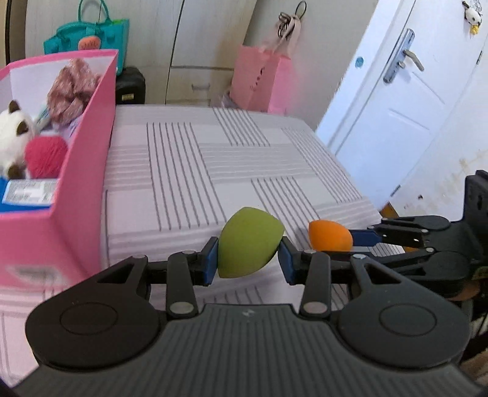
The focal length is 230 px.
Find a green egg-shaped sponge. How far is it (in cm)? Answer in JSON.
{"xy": [251, 236], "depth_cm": 14.1}
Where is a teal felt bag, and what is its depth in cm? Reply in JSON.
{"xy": [112, 33], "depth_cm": 52.9}
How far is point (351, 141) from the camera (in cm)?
78.2
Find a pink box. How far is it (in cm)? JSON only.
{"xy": [55, 243], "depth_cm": 8.6}
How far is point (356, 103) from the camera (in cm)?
64.6
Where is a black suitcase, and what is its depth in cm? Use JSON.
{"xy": [131, 81], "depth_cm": 70.1}
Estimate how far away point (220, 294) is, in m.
0.187
